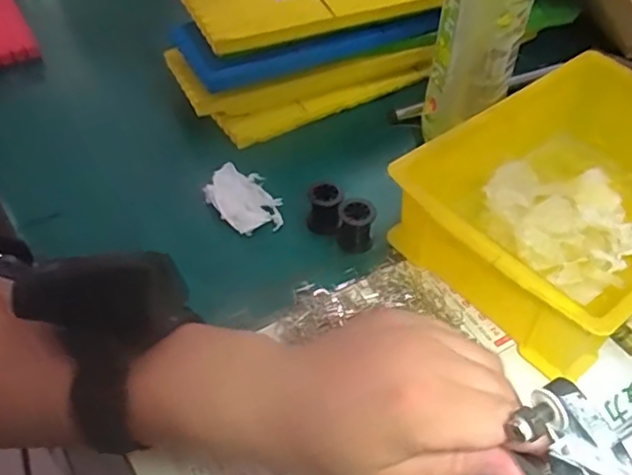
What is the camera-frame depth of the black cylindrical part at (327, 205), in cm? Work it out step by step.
Edges: (324, 182), (325, 236)
Physical size parallel to the image plane ≈ 4.0 cm
Apparent size = √((325 - 324)² + (236 - 182)²) = 54 px
Focal length ≈ 620 px
Distance from the camera = focal length × physical size / apparent size = 620 × 4.0 / 54 = 45.9 cm
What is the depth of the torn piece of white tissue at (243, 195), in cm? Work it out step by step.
Edges: (220, 166), (276, 229)
Physical size parallel to the image plane ≈ 6.4 cm
Apparent size = √((276 - 220)² + (229 - 166)²) = 84 px
Distance from the camera = focal length × physical size / apparent size = 620 × 6.4 / 84 = 47.2 cm
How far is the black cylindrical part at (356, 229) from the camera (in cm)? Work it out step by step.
Edges: (356, 198), (356, 253)
Physical size parallel to the image plane ≈ 4.1 cm
Apparent size = 253 - 198 = 55 px
Distance from the camera = focal length × physical size / apparent size = 620 × 4.1 / 55 = 46.2 cm
